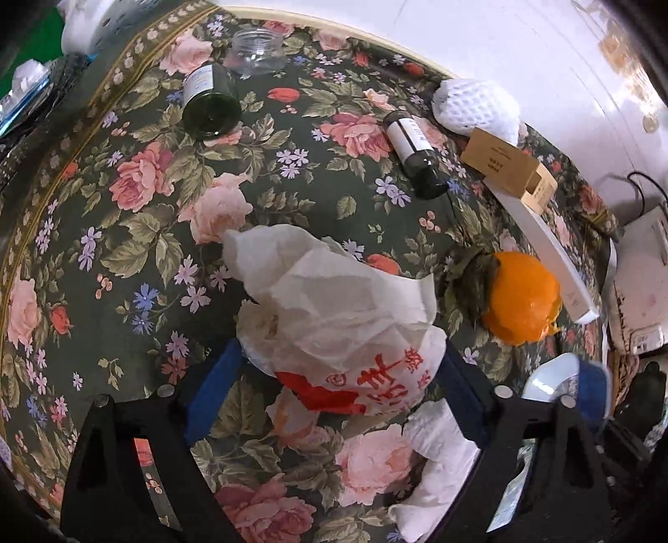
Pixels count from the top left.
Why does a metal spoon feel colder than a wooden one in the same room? Metal conducts heat away from your hand faster than wood does.
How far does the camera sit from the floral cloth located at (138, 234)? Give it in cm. 11.8 centimeters
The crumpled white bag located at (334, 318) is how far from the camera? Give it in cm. 8.2 centimeters
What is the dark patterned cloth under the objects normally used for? Covering and protecting a table
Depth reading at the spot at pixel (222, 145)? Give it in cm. 15.1 centimeters
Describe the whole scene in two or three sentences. A two-fingered gripper reaches over a dark cloth printed with roses and small flowers, with a crumpled white bag bearing red characters between its fingers. Small bottles, a brown box, a long white item and an orange fruit with leaves are spread around the cloth. A pale tiled surface shows in the upper right corner.
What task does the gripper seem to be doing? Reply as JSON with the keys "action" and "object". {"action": "grasping", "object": "white bag with red printing"}
